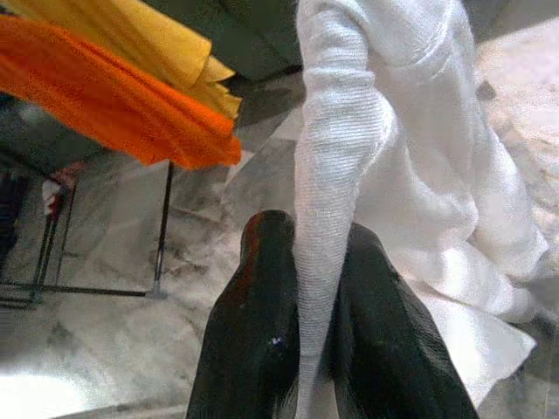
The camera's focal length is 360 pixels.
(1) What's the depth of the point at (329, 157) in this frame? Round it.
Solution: It's 6 cm away.
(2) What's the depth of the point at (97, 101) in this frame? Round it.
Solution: It's 64 cm away.
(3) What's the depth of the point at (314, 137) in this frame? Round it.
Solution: It's 7 cm away.
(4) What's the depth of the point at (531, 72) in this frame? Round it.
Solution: It's 75 cm away.
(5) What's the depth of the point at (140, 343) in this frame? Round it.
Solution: It's 108 cm away.
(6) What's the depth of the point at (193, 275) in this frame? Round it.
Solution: It's 104 cm away.
